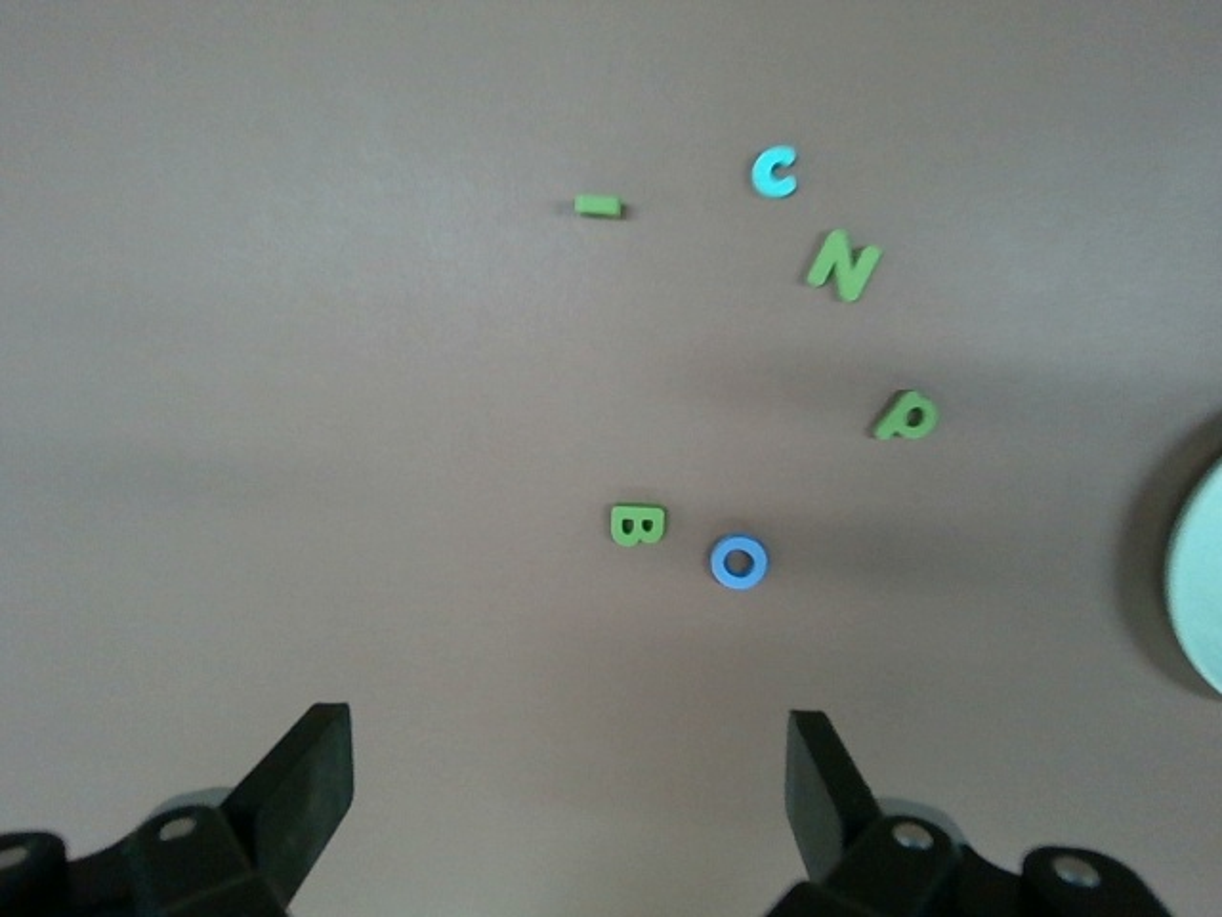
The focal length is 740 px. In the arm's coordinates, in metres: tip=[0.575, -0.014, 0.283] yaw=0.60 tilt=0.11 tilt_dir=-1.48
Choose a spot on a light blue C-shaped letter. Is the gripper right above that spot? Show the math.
Light blue C-shaped letter: pixel (778, 157)
Where the gripper would land: (625, 483)
Gap right in the picture ≈ 0.084 m
Gap up in the picture ≈ 0.179 m
Picture right, in the arm's axes = (cos(yaw), sin(yaw)) = (cos(0.60), sin(0.60)) = (0.825, 0.565)
Picture up, in the arm's axes = (-sin(yaw), cos(yaw)) = (-0.565, 0.825)
Move = gap right * picture right + gap up * picture up = 0.084 * (0.825, 0.565) + 0.179 * (-0.565, 0.825) = (-0.032, 0.195) m
Goal = tip + move = (0.575, -0.014) + (-0.032, 0.195) = (0.543, 0.181) m
Length of the move = sqrt((-0.032)^2 + 0.195^2) = 0.198 m
Lined up (within 0.02 m)? 0.198 >= 0.02, so no
